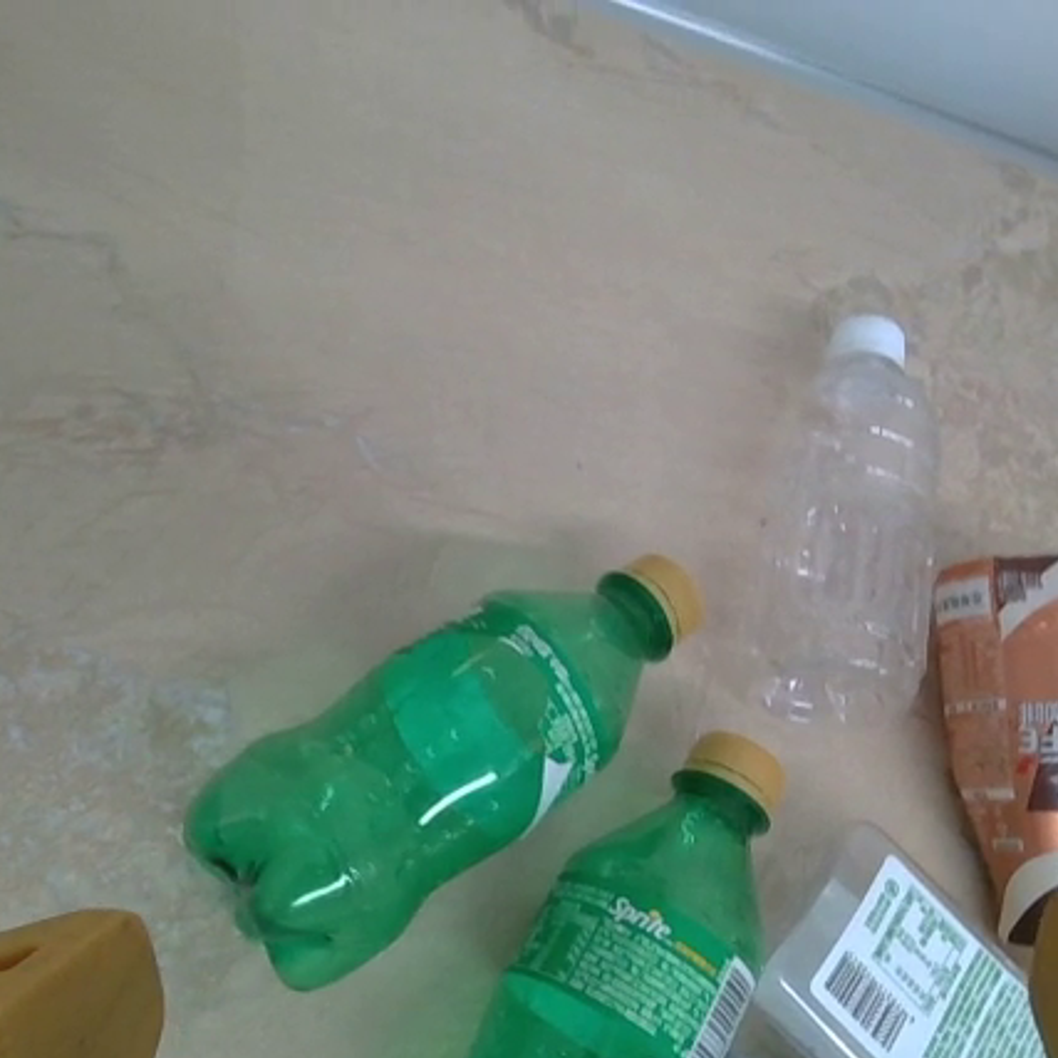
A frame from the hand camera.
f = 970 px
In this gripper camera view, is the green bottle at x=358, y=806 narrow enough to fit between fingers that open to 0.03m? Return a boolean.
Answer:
false
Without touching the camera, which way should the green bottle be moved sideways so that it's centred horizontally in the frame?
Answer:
right
